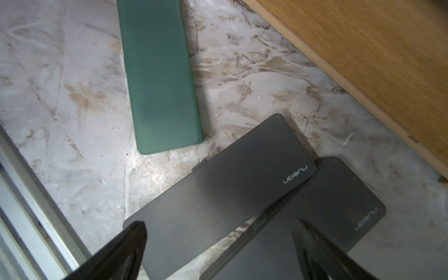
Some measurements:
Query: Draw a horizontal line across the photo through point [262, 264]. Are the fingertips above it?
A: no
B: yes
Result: B
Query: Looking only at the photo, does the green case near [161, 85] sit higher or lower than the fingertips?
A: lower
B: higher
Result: B
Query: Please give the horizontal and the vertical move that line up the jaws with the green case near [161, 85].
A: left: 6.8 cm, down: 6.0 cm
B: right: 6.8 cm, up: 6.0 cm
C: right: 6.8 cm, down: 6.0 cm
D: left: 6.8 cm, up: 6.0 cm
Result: D
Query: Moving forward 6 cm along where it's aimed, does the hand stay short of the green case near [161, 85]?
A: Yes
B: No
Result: A
